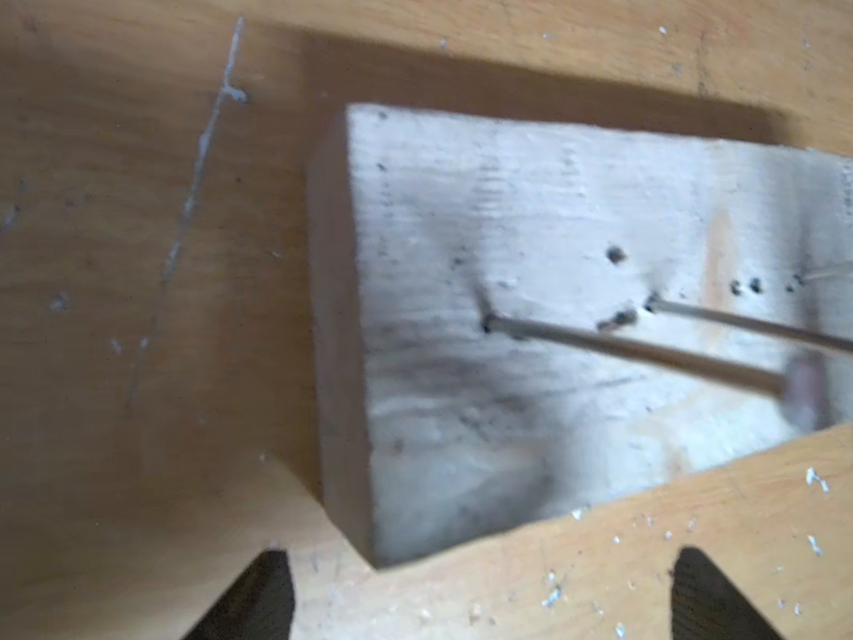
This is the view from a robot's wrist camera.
Determine, in the wrist camera frame, whether the TCP must shift up or down to point straight at the wooden block. Use a full sentence. Answer: To face the wooden block head-on, the arm should shift in its camera frame up.
Please report the distance between the lens and the wooden block. A rough figure will do. Use a full sentence. Answer: Looking through the camera, the wooden block is about 10 centimetres away.
